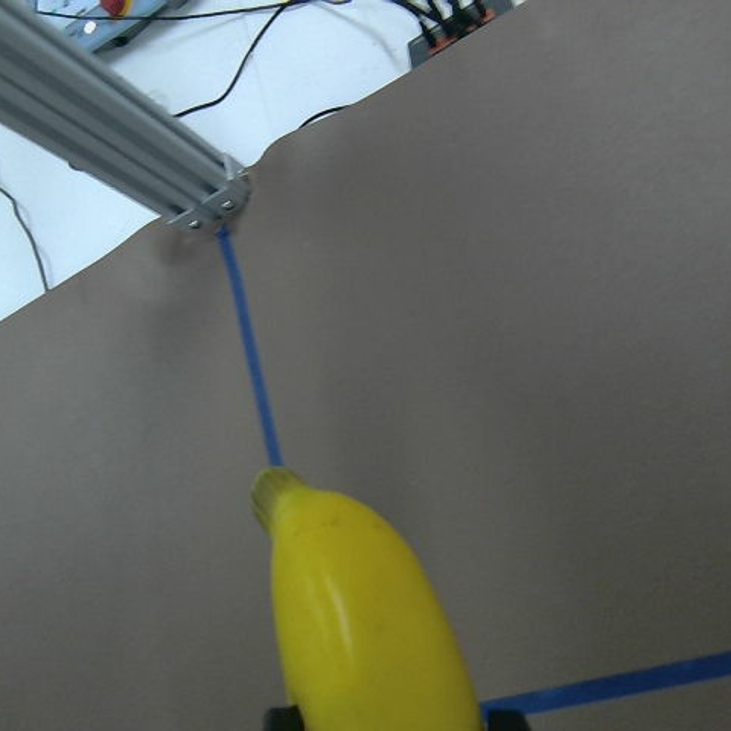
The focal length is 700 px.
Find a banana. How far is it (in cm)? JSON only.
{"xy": [369, 651], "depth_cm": 13.8}
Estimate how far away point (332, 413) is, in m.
0.455
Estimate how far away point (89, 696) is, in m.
0.503
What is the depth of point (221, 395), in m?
0.505
